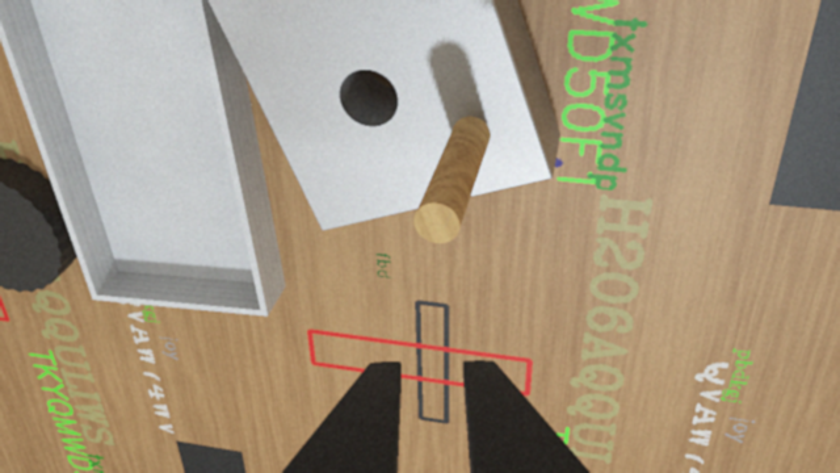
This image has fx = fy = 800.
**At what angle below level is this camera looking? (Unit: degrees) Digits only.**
55

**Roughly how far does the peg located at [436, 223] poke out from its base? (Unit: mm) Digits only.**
45

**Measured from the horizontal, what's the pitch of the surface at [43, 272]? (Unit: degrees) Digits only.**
0

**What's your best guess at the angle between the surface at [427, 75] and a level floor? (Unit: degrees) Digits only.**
0

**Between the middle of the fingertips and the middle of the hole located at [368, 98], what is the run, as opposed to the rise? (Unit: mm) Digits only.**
37

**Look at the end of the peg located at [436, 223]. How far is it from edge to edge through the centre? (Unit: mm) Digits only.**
10

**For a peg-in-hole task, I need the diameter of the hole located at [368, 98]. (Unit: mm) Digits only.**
16

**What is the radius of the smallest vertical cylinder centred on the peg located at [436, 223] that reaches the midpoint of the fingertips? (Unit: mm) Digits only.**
8

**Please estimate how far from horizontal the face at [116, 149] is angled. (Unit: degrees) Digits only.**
0

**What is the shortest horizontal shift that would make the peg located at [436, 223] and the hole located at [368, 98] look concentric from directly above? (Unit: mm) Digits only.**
29

